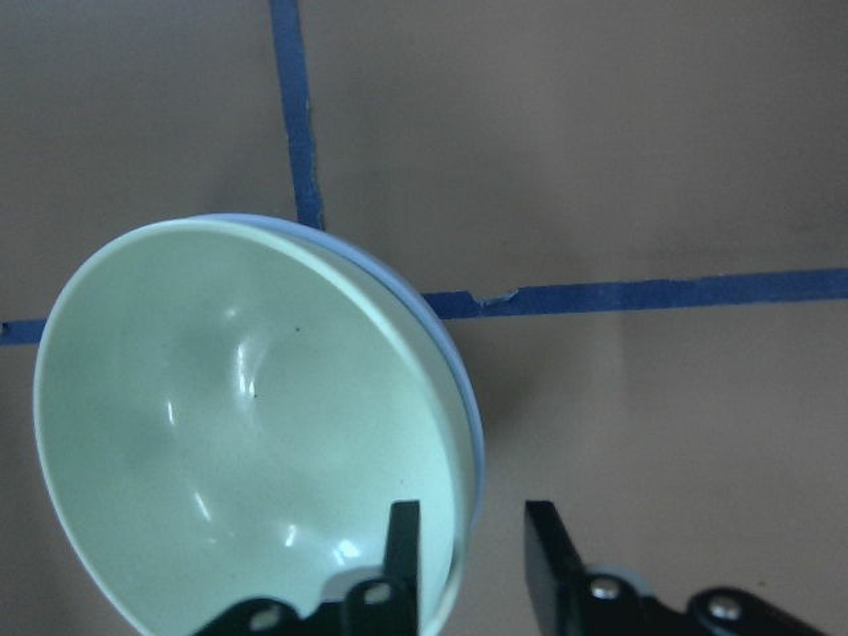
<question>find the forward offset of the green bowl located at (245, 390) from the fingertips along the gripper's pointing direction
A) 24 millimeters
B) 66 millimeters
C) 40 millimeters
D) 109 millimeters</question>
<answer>B</answer>
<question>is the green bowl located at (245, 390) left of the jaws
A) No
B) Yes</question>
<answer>B</answer>
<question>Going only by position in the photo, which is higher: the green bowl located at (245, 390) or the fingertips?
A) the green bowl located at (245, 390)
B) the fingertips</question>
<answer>A</answer>
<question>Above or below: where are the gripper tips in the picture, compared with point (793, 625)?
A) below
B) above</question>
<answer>B</answer>
